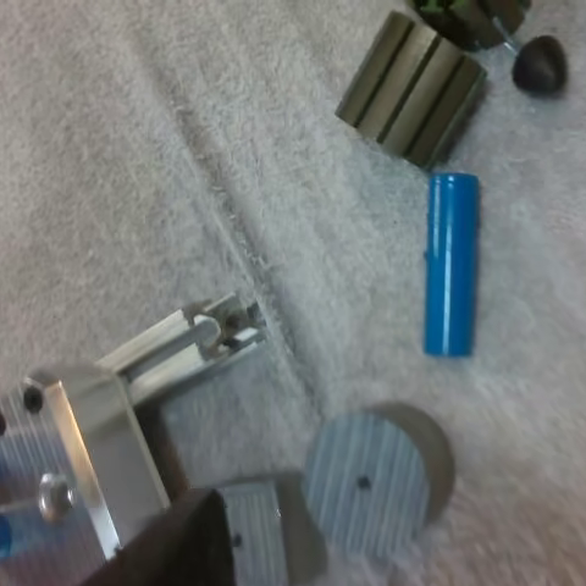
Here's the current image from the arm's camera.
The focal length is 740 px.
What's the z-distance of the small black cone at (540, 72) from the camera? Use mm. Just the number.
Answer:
254
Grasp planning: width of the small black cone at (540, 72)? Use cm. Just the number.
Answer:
1.7
